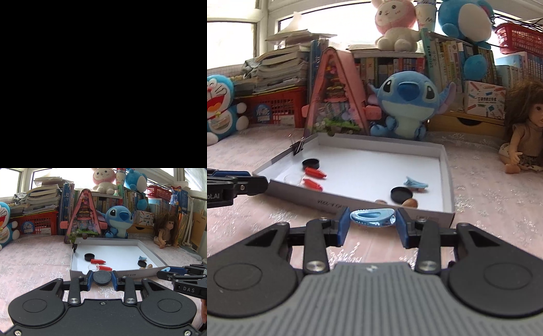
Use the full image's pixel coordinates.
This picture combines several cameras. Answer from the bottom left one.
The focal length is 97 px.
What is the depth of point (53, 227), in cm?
45.4
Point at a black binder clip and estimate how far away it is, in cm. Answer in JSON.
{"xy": [74, 246], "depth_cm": 31.5}
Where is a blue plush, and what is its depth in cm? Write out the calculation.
Position in the image: (119, 220)
Edge pixels: (114, 206), (124, 238)
Apparent size = sqrt((124 - 114)^2 + (238 - 206)^2) = 34 px
Actual size: about 16.4 cm
Distance = focal length * actual size / apparent size = 97 * 16.4 / 34 = 46.8 cm
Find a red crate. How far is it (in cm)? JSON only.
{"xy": [38, 224], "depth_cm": 42.8}
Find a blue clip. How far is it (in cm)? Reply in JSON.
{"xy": [142, 258], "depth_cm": 34.1}
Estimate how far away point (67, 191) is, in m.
0.406
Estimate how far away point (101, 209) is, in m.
0.545
